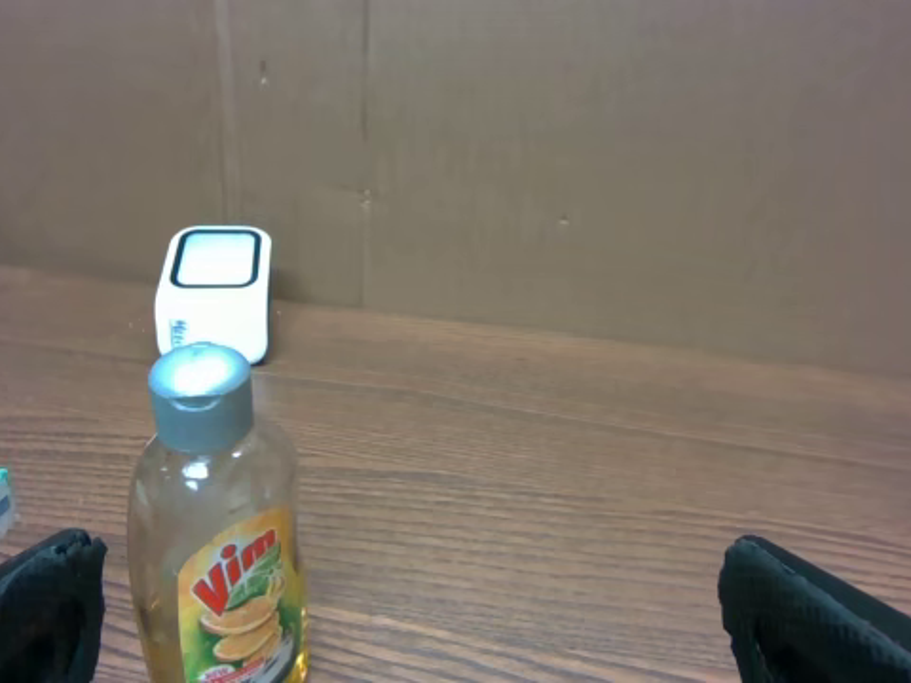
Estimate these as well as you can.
The displacement from the fingertips to the bottle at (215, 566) in the end-effector frame is 7.1 centimeters to the left, 8.3 centimeters down and 8.3 centimeters forward.
